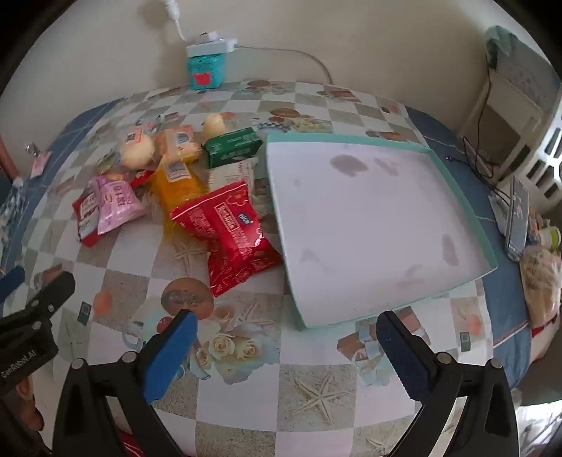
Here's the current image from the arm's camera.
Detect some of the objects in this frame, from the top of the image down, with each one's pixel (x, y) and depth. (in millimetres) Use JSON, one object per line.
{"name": "orange snack packet", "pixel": [177, 142], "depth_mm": 235}
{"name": "green box", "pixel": [236, 146], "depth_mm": 242}
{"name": "round packaged bun", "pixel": [137, 155], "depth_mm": 218}
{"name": "white snack packet", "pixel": [219, 177], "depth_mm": 222}
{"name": "red snack bag", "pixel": [141, 178], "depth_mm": 222}
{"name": "yellow snack packet", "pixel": [173, 183], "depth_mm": 183}
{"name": "pink snack packet", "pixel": [118, 204], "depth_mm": 179}
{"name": "red snack bag", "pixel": [225, 217], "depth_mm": 169}
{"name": "white shallow box", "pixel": [368, 226], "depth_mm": 228}

